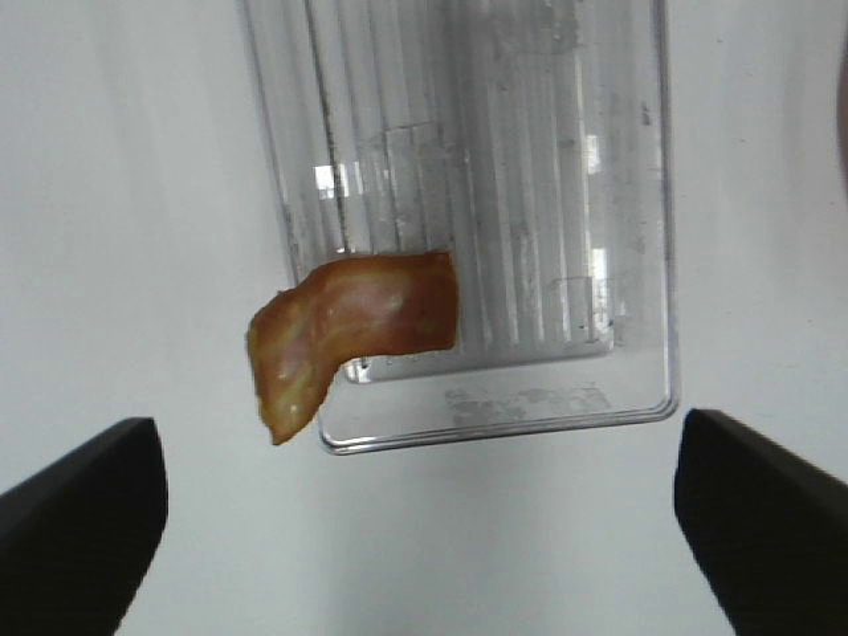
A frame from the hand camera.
If the gripper were to line up with the bent brown bacon strip, would it shift left or right?
left

Could you estimate how far the bent brown bacon strip is from the camera, in mm?
270 millimetres

